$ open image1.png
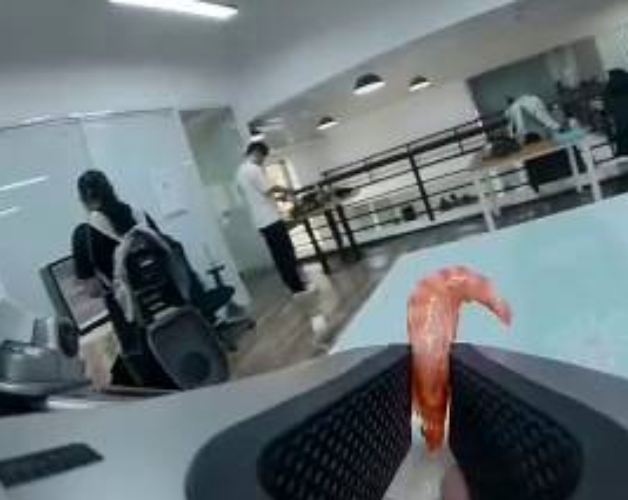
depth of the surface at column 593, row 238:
2.3 feet
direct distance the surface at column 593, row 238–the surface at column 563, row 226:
0.5 feet
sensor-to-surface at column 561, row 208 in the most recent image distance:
8.6 feet
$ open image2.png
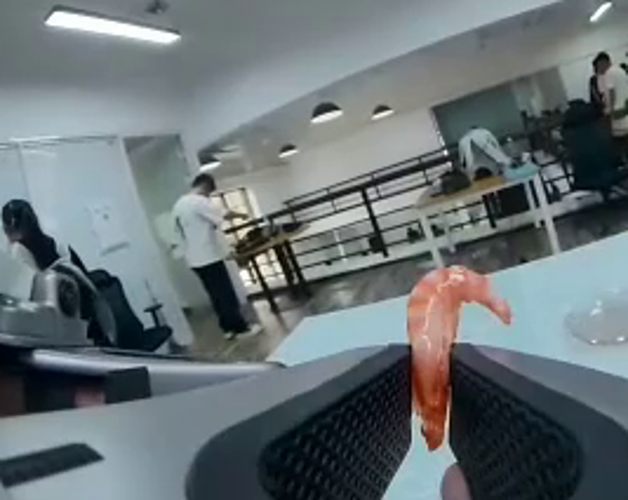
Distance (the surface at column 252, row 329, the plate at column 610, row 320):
11.7 feet
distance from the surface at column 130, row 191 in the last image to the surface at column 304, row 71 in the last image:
7.3 feet
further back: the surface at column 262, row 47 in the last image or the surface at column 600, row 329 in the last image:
The surface at column 262, row 47 in the last image
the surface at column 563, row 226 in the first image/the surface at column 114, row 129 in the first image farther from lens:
The surface at column 114, row 129 in the first image
